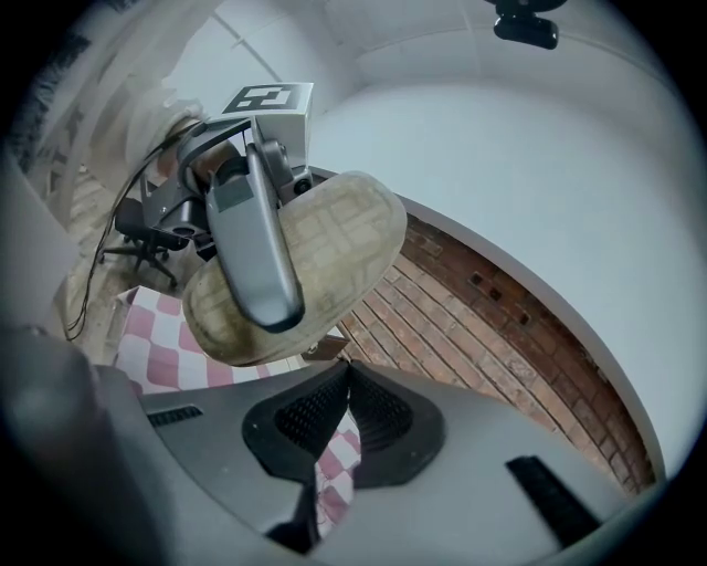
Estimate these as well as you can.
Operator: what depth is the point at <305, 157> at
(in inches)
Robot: 5.2 inches
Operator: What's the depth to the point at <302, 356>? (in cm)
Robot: 42.3 centimeters
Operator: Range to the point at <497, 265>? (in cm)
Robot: 40.9 centimeters
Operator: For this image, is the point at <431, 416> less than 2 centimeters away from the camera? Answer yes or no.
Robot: no
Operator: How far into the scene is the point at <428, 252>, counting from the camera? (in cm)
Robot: 57.9 centimeters
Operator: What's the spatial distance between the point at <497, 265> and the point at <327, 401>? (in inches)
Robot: 22.3 inches
